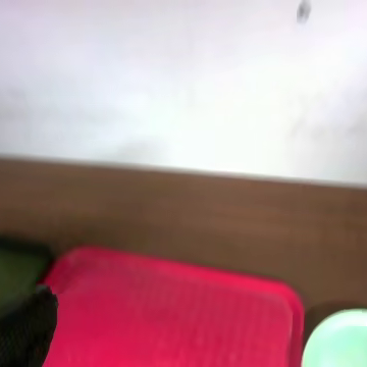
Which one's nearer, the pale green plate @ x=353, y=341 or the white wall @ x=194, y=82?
the pale green plate

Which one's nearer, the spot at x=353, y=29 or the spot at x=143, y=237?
the spot at x=353, y=29

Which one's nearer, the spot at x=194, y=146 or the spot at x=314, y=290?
the spot at x=314, y=290

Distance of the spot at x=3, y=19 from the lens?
22.8 inches

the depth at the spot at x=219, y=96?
22.8 inches

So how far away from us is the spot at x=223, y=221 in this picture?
24.9 inches

